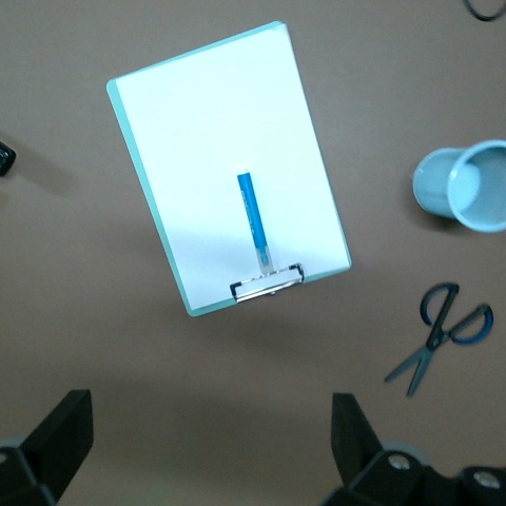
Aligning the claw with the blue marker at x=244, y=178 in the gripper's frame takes 0.015 m to the right and 0.113 m up.
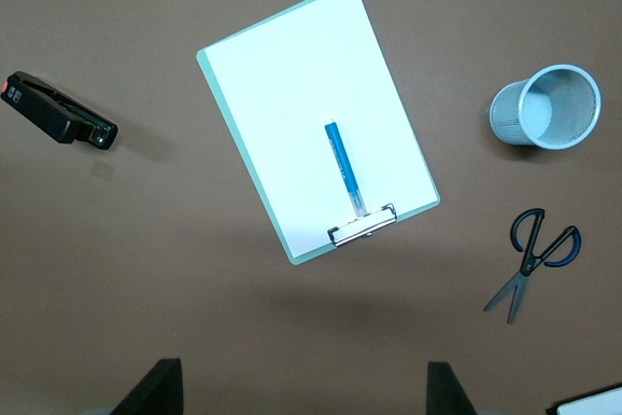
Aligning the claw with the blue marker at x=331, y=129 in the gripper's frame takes 0.009 m to the right and 0.132 m up.
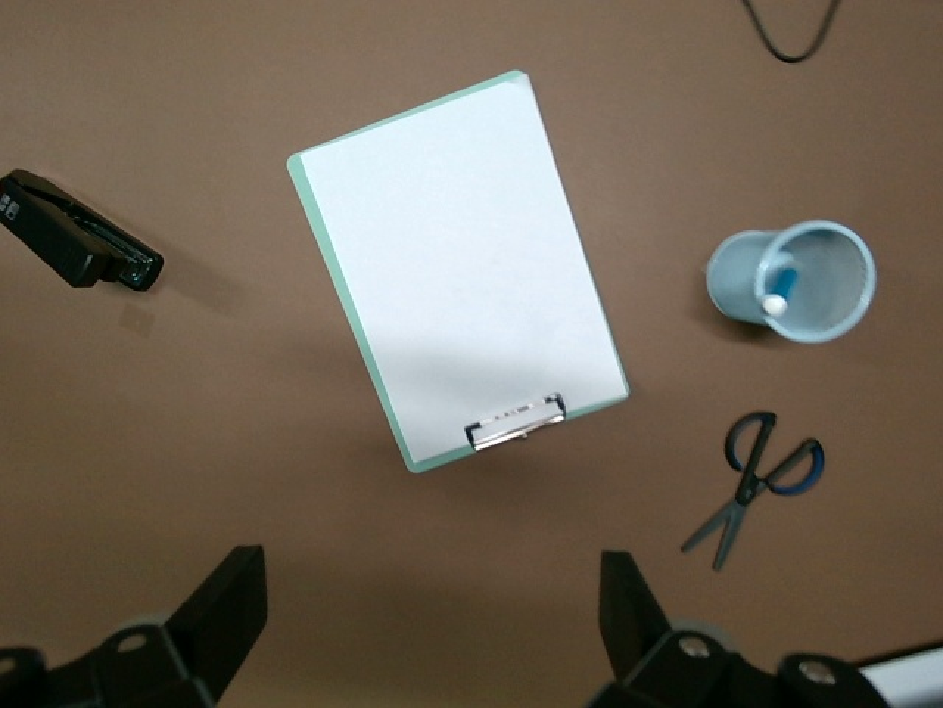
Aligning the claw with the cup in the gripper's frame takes 0.297 m to the right and 0.104 m up.
